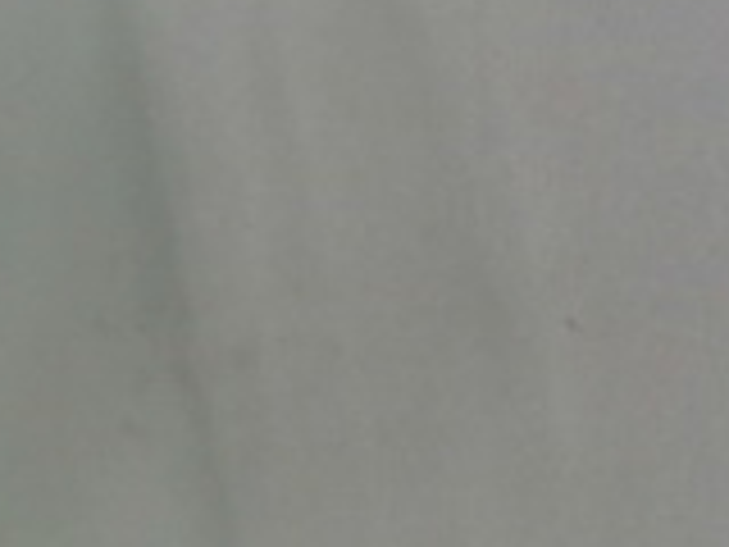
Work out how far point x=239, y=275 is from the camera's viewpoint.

17.9 centimetres.

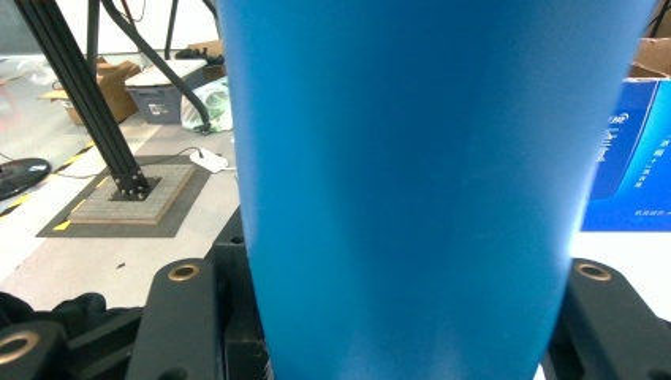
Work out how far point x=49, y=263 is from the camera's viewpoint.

133.0 centimetres.

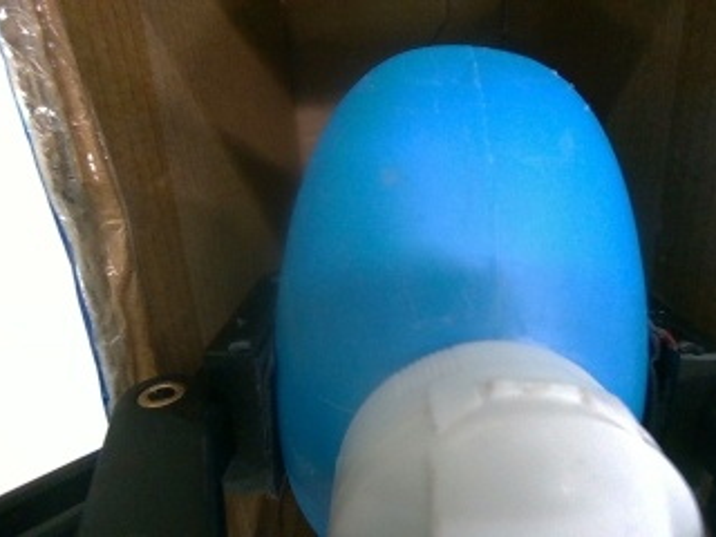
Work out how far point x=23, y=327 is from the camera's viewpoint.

27.0 centimetres.

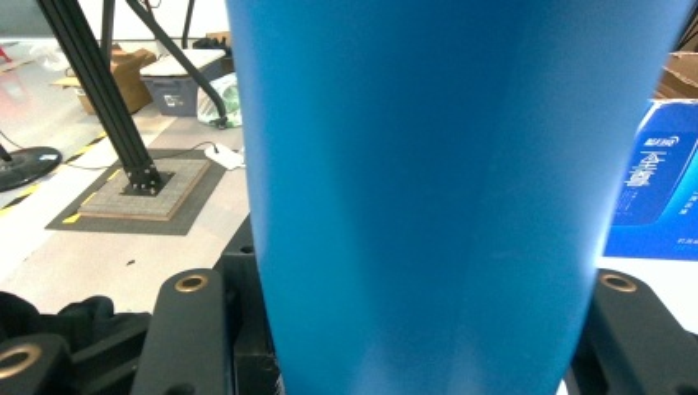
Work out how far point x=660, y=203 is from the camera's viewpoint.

30.5 centimetres.

